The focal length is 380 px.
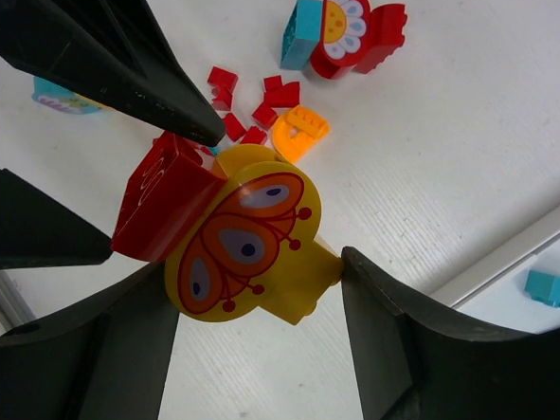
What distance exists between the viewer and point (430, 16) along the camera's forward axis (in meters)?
0.329

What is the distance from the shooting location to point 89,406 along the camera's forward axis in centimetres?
7.2

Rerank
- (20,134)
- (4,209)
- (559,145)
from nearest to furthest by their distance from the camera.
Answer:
1. (4,209)
2. (559,145)
3. (20,134)

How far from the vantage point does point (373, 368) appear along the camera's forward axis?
0.330 feet

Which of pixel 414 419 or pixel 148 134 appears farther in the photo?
pixel 148 134

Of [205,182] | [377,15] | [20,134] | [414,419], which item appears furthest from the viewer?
[20,134]

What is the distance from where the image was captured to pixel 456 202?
1.065 ft

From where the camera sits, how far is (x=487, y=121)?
0.323m

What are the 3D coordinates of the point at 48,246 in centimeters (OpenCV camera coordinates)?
(-9.0, 1.4, 14.4)

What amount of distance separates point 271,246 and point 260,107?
22.2cm

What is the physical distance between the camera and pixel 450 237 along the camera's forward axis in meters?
0.324

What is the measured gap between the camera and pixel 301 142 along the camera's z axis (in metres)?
0.328

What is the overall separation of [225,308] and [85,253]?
0.229 feet

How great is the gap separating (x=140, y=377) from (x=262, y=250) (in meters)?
0.052

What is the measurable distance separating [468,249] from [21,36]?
335mm

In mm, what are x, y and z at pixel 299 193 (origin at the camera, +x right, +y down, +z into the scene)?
(6, -5, 123)

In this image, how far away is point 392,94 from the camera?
0.331 m

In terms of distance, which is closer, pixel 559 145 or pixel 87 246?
pixel 87 246

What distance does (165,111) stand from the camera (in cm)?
11.0

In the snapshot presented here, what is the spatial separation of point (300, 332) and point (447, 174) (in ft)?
0.621

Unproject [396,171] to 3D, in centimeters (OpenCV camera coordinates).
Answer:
(10.2, -3.4, 33.0)

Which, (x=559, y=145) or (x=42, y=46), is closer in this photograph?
(x=42, y=46)

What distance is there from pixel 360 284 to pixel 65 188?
341mm
